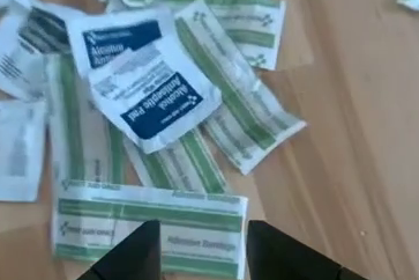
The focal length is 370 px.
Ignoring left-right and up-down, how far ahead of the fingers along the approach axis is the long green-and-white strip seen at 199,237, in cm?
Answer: 4.4 cm ahead.
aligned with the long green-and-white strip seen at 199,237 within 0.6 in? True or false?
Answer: False
